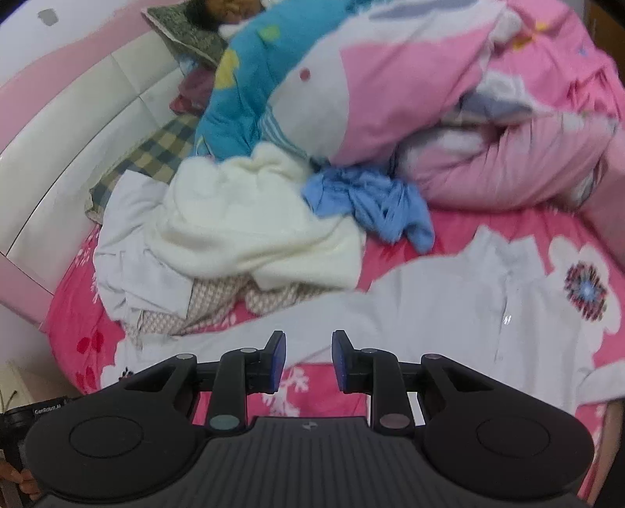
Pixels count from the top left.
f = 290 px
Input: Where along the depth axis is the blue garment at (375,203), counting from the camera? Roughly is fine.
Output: Depth: 500mm.
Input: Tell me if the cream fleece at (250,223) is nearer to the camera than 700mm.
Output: yep
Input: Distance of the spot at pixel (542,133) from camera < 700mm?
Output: yep
